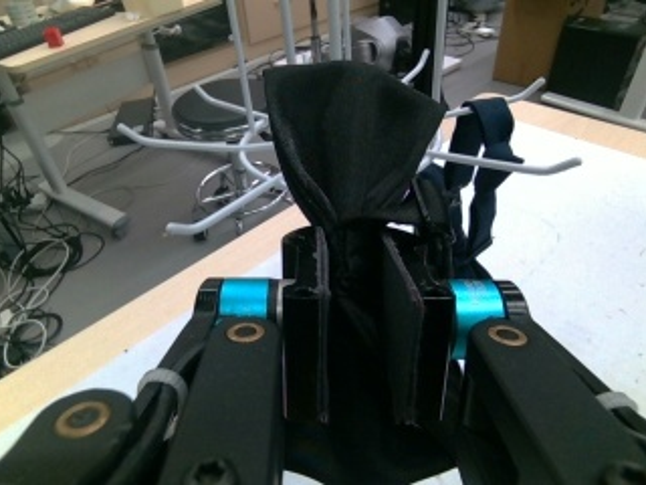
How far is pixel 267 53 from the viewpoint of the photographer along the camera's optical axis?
9.226ft

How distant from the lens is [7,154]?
201.6cm

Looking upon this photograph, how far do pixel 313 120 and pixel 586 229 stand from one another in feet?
1.535

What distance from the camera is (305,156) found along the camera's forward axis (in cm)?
8.5

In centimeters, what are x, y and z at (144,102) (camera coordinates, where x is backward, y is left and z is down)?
(-229.1, 95.1, -74.7)

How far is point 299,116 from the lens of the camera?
0.282ft

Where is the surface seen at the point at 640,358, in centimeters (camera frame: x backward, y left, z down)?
(-34.8, -24.7, 9.0)

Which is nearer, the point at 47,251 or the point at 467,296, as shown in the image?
the point at 467,296

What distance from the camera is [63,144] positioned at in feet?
6.963

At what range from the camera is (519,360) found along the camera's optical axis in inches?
2.52

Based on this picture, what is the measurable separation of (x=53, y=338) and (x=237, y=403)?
1.407m

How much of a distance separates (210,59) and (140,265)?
166.2 centimetres

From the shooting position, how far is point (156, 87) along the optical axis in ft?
5.920

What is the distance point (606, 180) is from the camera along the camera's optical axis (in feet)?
1.726

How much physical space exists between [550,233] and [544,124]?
29.1cm

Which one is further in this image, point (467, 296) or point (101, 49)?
point (101, 49)

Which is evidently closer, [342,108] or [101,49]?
[342,108]
